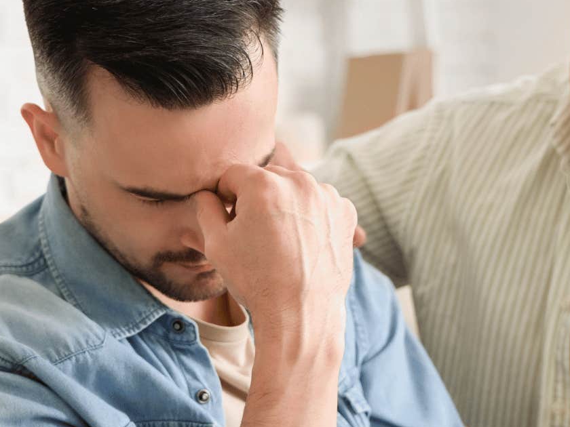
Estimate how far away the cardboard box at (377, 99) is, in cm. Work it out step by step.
Endpoints: (341, 95), (432, 95)
True size ≈ 24.2 cm
Size in the image = 432 − 341 = 91 px
Focal length ≈ 1150 px
Depth = focal length × true size / size in the image = 1150 × 24.2 / 91 = 305.8 cm
